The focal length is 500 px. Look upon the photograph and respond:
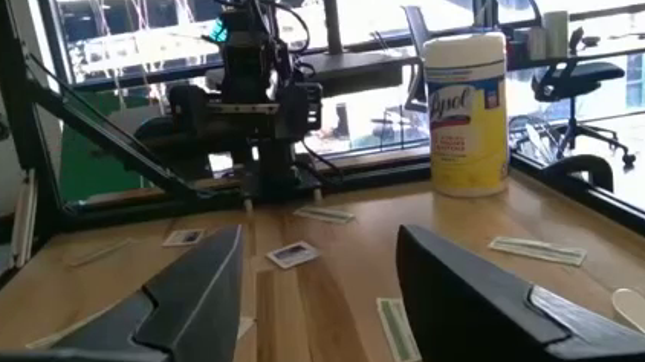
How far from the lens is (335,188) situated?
77.5 centimetres

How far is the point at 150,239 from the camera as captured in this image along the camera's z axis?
2.237 feet

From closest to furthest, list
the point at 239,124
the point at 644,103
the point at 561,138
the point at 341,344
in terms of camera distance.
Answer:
the point at 341,344 → the point at 239,124 → the point at 561,138 → the point at 644,103

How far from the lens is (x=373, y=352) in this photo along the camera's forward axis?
0.407 meters

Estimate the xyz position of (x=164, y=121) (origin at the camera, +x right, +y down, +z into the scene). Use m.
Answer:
(-0.359, -0.135, 1.089)

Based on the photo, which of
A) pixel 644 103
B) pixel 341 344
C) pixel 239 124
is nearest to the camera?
pixel 341 344

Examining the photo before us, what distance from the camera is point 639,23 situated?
3650 mm

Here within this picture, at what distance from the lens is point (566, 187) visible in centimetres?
67.0

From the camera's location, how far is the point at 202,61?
11.141 feet

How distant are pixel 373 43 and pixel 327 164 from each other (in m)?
2.990

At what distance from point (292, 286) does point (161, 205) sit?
33.4 centimetres

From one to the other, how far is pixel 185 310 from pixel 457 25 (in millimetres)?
3883

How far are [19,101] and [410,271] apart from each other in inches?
28.95

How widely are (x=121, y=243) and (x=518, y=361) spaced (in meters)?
0.685

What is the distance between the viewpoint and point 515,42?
9.696 ft

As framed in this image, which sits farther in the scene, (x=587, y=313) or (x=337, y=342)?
(x=337, y=342)

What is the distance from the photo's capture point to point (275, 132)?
1.866ft

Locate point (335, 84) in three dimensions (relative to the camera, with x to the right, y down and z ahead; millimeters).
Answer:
(28, -228, 1170)

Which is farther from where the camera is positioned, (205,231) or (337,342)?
(205,231)

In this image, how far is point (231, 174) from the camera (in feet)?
2.842

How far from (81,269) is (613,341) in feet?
2.127

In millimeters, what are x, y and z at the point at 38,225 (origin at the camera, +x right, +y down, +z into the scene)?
(-434, 68, 723)
